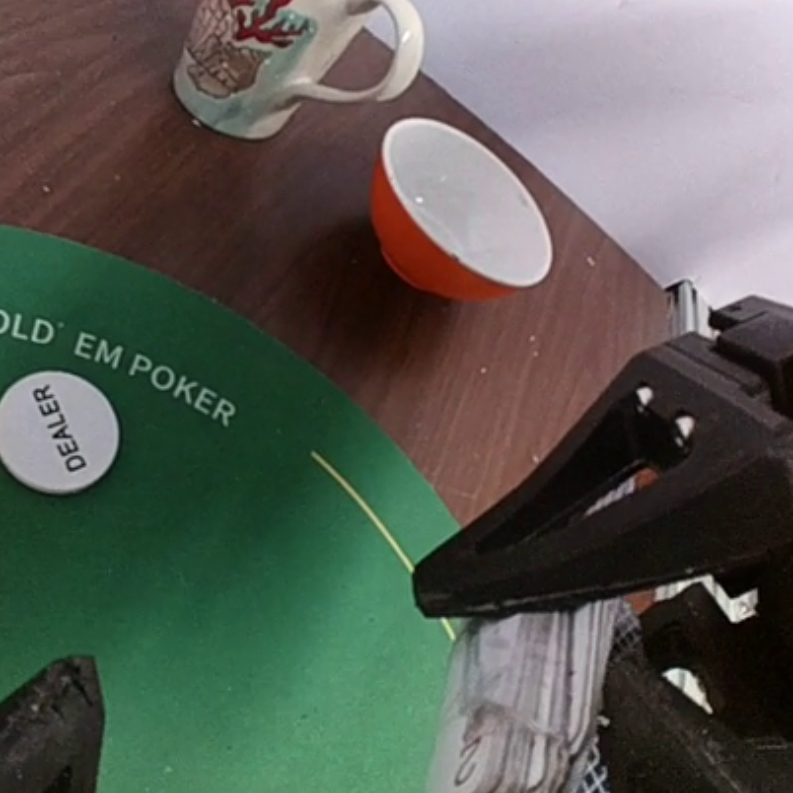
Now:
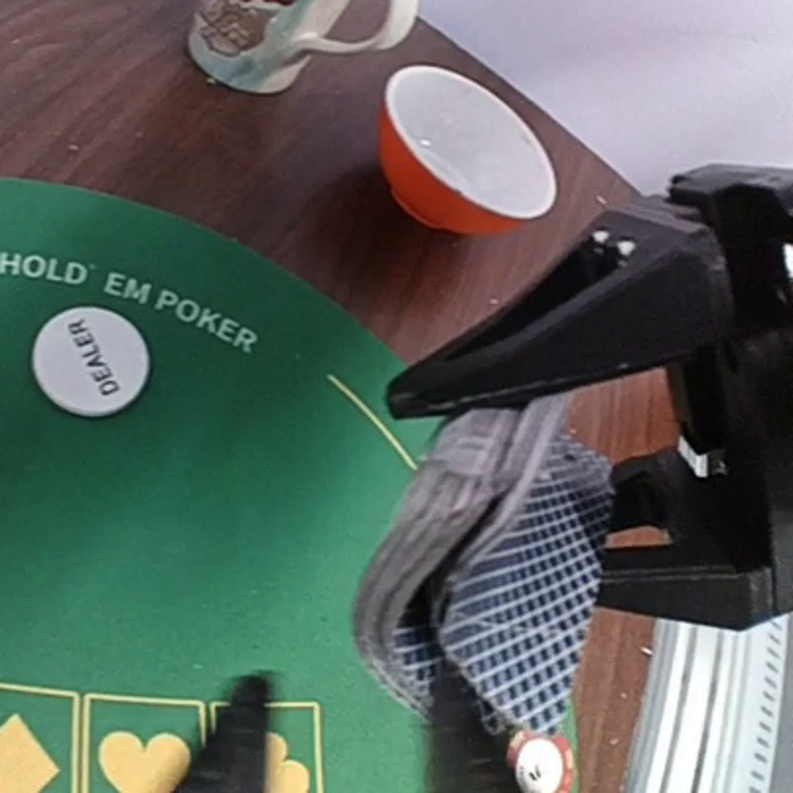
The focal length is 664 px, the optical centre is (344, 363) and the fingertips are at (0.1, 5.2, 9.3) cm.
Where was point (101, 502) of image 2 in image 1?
[65, 589]
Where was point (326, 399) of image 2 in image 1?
[308, 478]
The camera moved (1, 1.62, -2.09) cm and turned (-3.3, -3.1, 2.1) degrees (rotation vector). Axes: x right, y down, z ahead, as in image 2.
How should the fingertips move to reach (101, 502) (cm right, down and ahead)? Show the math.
In image 1: (65, 589)
Lens distortion: too large to triangulate
Depth ≈ 23.1 cm
Right of the camera ≈ -9.0 cm
Down from the camera ≈ 5.1 cm
Offset = (right, down, depth) − fingertips = (-9.0, 5.1, 23.1) − (0.1, 5.2, 9.3) = (-9.1, -0.1, 13.8) cm
If I closed now, would that point be between the fingertips? no
